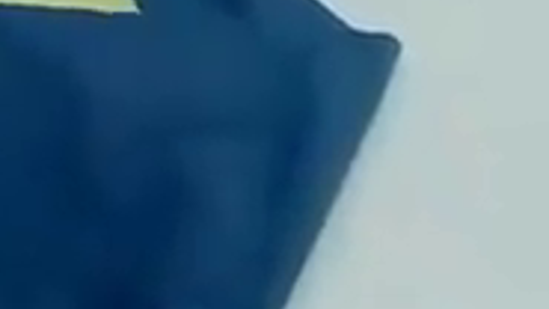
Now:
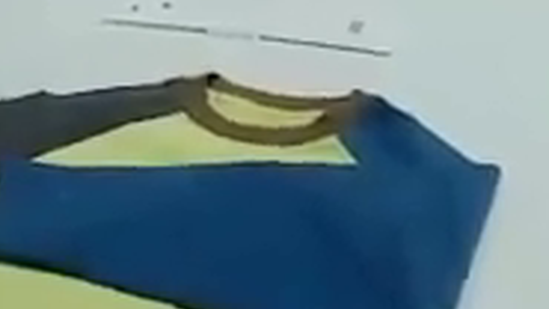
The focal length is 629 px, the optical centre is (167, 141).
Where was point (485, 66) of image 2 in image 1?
out of view
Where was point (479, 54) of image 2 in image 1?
out of view
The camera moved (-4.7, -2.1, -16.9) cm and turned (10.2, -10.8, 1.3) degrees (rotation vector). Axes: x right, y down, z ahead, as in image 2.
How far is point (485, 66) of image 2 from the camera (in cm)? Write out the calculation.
In image 1: out of view, so can't triangulate
Depth by eye ≈ 45.7 cm
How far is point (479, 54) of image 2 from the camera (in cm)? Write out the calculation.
In image 1: out of view, so can't triangulate
Depth by eye ≈ 47.3 cm
